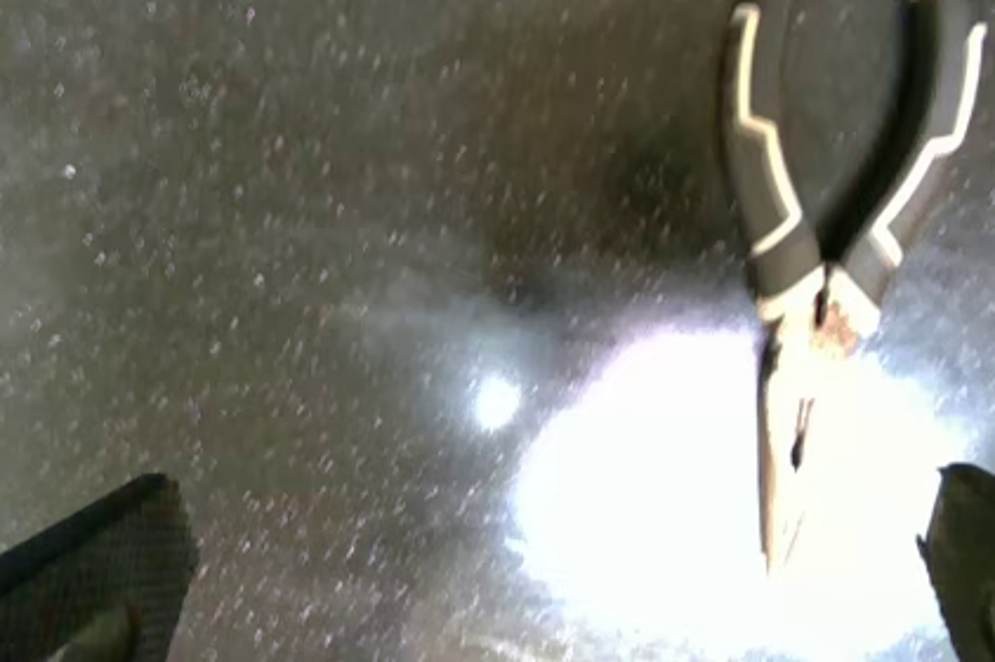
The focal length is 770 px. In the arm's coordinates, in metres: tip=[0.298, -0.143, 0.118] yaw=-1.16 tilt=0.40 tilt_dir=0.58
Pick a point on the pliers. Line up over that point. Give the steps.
Pliers: pixel (821, 288)
Going straight down, the gripper lands at: (579, 350)
Offset right in the picture ≈ 0.060 m
Offset up in the picture ≈ 0.020 m
Picture right, in the arm's axes = (cos(yaw), sin(yaw)) = (cos(-1.16), sin(-1.16)) = (0.399, -0.917)
Picture up, in the arm's axes = (-sin(yaw), cos(yaw)) = (0.917, 0.399)
Move = offset right × picture right + offset up × picture up = 0.060 × (0.399, -0.917) + 0.020 × (0.917, 0.399) = (0.042, -0.047) m
New position = tip + move = (0.298, -0.143) + (0.042, -0.047) = (0.340, -0.190) m
Distance to move = √(0.042² + (-0.047)²) = 0.063 m
Lined up before moving (within 0.02 m)? 0.063 ≥ 0.02, so no
